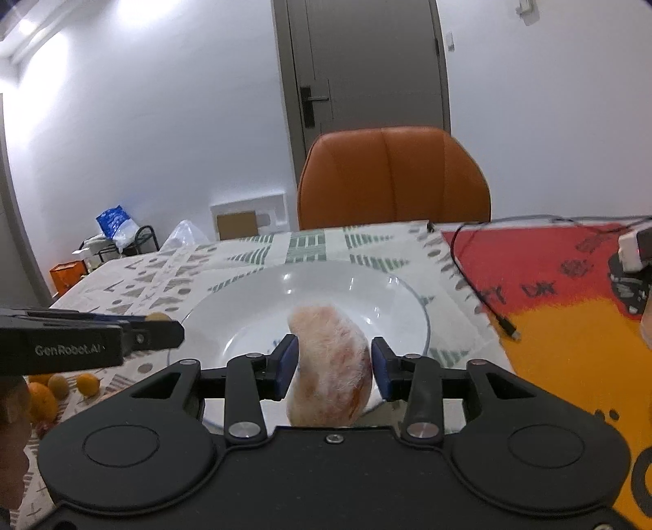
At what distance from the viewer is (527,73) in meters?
0.688

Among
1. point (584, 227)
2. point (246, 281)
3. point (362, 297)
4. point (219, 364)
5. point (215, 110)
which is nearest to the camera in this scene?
point (219, 364)

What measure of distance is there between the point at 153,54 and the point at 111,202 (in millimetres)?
1020

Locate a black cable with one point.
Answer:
(507, 326)

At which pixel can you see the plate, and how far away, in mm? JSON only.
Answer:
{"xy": [253, 302], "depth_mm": 292}

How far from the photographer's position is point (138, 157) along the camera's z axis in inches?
59.93

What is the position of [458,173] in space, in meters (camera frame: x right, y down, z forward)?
(0.304, -0.235, 0.677)

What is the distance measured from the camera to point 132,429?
1.87 inches

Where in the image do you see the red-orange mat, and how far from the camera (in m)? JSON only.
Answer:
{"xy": [571, 326], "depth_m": 0.231}

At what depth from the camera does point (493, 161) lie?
43.64 inches

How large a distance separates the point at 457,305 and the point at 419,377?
21.2 cm

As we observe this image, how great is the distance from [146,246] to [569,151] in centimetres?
220.0

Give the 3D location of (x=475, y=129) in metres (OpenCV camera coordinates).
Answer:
(0.652, -0.651, 1.195)

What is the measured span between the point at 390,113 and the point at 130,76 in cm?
160.6

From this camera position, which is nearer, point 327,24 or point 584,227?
point 584,227

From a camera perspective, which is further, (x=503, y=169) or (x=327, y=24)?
(x=327, y=24)

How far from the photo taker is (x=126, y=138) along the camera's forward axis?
145.2cm

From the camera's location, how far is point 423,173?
713 millimetres

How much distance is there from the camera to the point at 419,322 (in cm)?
21.5

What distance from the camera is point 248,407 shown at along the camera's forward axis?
0.064m
